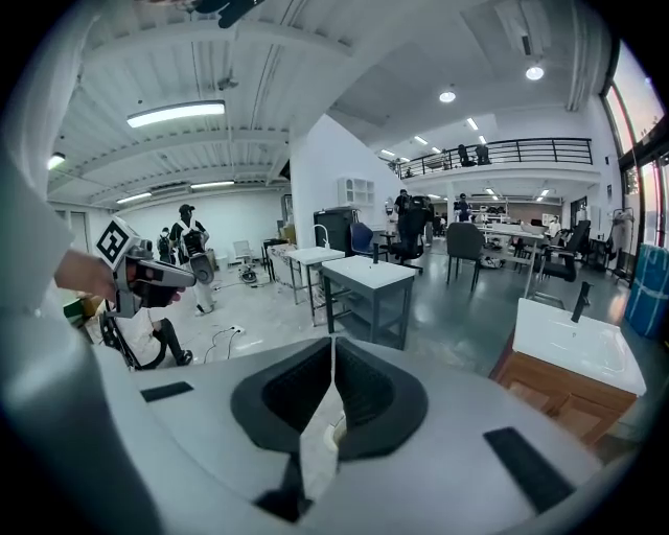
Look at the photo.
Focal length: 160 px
(1) Is the spot at (312,231) farther from the camera than the spot at (422,215), or is it the other way around?
Solution: The spot at (312,231).
(2) How long would a straight line from the spot at (239,187) to the spot at (346,202) be (metres)?
Solution: 3.64 m.
(3) whats closer to the camera the spot at (319,161) or the spot at (374,180)
Solution: The spot at (319,161).
(4) From this vantage point, how far off is the spot at (239,187) (metres)?
Solution: 4.38 m.
(5) The spot at (457,356) is how far from the camera (metres)?
Solution: 0.79 m.
(6) Could you estimate how far the spot at (346,202) is from the camera (metres)?
Solution: 3.39 m.
(7) What is the distance between the spot at (457,356) and the spot at (312,231), measured point to point (metres)?
Solution: 2.34 m.
(8) how far the spot at (374,180) from the spot at (319,161)
Report lengths in metres.
Solution: 1.61 m.
